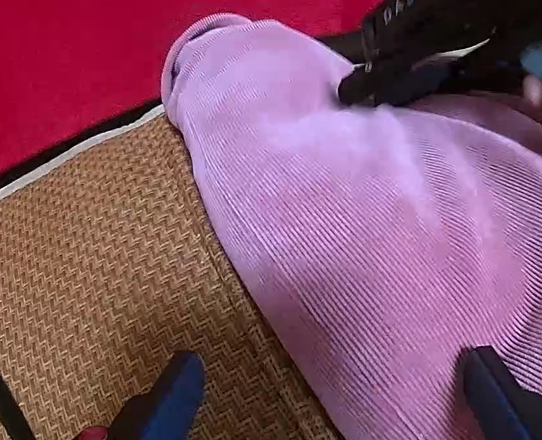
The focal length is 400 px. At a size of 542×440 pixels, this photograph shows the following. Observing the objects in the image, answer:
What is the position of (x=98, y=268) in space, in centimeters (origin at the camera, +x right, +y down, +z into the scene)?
(-10.6, 2.8, 22.8)

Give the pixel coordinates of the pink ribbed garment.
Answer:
(396,244)

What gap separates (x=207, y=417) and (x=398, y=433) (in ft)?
0.30

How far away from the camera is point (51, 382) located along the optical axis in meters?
0.18

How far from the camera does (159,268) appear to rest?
22.3 centimetres

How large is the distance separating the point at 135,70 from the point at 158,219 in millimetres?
209

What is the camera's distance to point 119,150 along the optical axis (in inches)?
11.88

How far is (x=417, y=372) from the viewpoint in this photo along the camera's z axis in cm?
11.6

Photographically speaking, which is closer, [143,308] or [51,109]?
[143,308]

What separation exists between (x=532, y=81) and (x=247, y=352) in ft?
0.59

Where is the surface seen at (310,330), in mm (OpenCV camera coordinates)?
(14, 41, 146)

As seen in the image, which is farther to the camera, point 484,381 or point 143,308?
point 143,308

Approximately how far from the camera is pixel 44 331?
0.20m

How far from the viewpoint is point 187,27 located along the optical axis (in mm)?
378

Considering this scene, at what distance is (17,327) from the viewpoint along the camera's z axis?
0.20 metres

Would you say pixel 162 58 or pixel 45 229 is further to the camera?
pixel 162 58

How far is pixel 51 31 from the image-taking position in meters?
0.34

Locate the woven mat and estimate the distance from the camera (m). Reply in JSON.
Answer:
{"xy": [83, 294], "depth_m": 0.216}

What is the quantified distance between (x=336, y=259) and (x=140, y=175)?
0.590 ft
